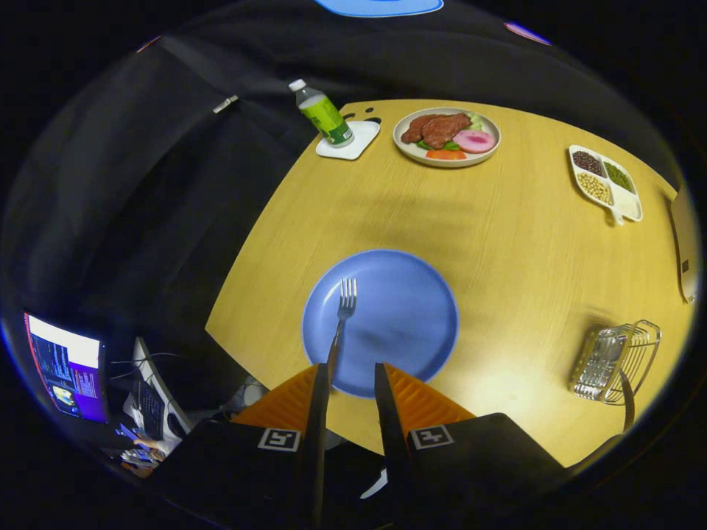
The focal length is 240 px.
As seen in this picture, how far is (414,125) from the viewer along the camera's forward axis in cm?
40.2

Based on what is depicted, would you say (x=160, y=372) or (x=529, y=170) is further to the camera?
(x=160, y=372)

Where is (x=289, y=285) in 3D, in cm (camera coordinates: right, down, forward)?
(-10.4, 3.8, 38.5)

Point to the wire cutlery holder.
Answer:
(614, 362)

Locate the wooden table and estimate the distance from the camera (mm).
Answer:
(522, 243), 259 mm

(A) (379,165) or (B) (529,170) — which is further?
(A) (379,165)

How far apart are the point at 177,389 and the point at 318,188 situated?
116.5 cm

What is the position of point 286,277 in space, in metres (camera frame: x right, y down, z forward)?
(-0.111, 0.024, 0.393)

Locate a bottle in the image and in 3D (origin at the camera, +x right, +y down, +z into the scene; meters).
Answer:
[323,114], at (-0.057, -0.339, 0.383)

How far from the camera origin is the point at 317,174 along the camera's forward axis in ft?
1.566

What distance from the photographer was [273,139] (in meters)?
0.760

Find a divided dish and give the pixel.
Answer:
(605, 182)

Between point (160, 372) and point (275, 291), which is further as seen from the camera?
point (160, 372)

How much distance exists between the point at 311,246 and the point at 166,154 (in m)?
0.640

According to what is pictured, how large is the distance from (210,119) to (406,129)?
25.34 inches

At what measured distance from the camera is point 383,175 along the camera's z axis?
402 mm

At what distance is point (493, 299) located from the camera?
0.825 ft

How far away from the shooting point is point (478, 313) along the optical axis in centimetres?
25.4

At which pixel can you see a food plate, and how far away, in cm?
(447, 137), 35.1 cm

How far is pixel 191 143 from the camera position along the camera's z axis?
0.553m

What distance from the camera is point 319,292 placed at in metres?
0.334

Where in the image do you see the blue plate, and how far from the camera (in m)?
[419,294], 0.289 m

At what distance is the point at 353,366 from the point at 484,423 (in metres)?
0.246
